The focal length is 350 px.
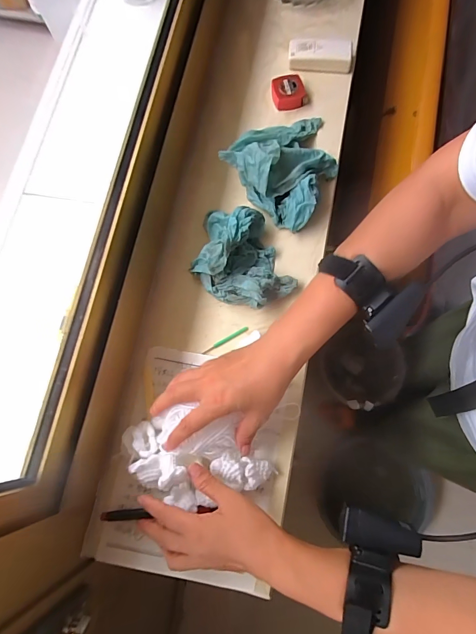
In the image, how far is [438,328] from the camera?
63.8 cm

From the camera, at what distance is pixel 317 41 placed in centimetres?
57.6

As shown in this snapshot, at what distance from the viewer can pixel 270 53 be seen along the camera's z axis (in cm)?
61.2

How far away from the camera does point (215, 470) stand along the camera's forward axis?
370 millimetres

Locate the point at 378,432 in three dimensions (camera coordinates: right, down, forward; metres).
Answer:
(0.507, 0.419, 1.168)

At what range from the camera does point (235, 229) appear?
1.469 feet

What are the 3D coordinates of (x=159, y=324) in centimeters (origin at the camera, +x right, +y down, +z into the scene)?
(-10.4, 1.4, 48.2)

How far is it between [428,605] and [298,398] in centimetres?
23.1

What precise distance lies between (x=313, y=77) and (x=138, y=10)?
1.061 feet

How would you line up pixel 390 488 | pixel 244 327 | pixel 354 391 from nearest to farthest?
pixel 244 327 → pixel 390 488 → pixel 354 391

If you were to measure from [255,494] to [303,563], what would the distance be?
115 millimetres

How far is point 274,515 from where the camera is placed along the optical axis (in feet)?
1.214

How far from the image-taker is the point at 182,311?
0.479 meters

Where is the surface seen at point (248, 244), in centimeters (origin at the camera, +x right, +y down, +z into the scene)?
(1.6, -9.1, 47.1)

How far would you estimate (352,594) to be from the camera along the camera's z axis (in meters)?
0.250

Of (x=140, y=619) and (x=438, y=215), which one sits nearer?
(x=438, y=215)

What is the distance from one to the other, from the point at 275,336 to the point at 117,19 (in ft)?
2.085

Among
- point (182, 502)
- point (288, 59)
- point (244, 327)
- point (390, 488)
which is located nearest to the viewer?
point (182, 502)

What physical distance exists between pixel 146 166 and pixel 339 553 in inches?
18.06

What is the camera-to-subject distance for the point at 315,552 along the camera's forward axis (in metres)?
0.285

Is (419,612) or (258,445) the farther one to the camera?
(258,445)

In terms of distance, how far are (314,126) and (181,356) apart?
0.399 metres
